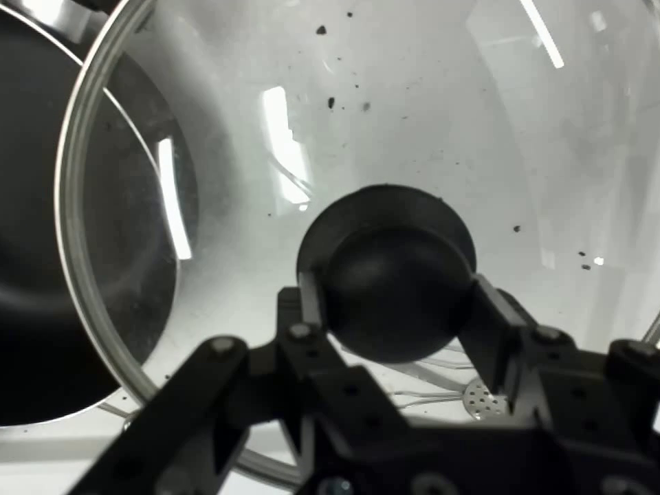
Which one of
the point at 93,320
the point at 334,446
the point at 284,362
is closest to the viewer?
the point at 334,446

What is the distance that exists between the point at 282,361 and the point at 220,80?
0.819ft

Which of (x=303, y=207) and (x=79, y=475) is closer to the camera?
(x=303, y=207)

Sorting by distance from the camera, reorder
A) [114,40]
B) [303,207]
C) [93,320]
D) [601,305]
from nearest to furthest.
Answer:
[114,40] → [93,320] → [303,207] → [601,305]

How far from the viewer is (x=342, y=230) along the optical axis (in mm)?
170

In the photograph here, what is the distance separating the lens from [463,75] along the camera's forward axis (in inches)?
12.86

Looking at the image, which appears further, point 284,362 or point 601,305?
point 601,305

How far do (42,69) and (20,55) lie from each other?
0.015m

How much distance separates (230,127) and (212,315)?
14.8 centimetres

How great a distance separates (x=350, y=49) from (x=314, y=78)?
0.093ft

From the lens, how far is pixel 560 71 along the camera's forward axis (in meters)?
0.329

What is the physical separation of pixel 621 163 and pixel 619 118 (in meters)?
0.030

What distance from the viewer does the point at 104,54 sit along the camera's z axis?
189mm

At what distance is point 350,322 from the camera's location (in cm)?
15.9

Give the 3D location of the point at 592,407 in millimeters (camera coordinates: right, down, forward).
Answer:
(48, 29, 96)

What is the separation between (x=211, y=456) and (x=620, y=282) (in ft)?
1.227

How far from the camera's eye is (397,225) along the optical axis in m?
0.162

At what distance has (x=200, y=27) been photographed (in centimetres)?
30.8

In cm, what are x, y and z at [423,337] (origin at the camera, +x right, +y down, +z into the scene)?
(2.9, 2.8, 16.1)

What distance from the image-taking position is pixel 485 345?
14.9cm

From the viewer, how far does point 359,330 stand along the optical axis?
16.0cm

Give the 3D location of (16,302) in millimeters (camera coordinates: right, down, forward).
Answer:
(-240, 42, 371)

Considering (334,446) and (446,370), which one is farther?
(446,370)
